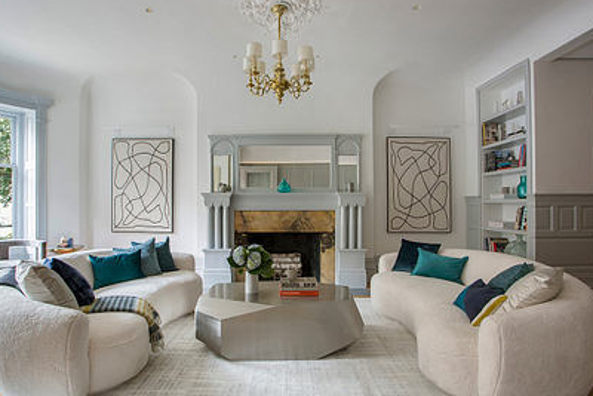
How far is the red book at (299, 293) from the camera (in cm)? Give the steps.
Edges: (279, 293), (318, 293)
Real size ≈ 30.6 cm
Apparent size = 318 − 279 = 39 px
Focal length ≈ 350 px
Depth = focal length × real size ÷ apparent size = 350 × 30.6 ÷ 39 = 274.6 cm
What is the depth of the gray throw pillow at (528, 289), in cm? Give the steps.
Edges: (501, 304), (563, 285)
Real size ≈ 35.0 cm
Apparent size = √((563 − 501)² + (304 − 285)²) = 65 px
Depth = focal length × real size ÷ apparent size = 350 × 35.0 ÷ 65 = 188.5 cm
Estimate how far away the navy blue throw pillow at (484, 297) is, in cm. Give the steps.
Edges: (468, 319), (501, 289)
Real size ≈ 28.3 cm
Apparent size = √((501 − 468)² + (319 − 289)²) = 45 px
Depth = focal length × real size ÷ apparent size = 350 × 28.3 ÷ 45 = 220.1 cm
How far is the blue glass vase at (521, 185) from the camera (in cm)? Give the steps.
Edges: (521, 175), (521, 198)
Real size ≈ 26.9 cm
Apparent size = 198 − 175 = 23 px
Depth = focal length × real size ÷ apparent size = 350 × 26.9 ÷ 23 = 409.3 cm
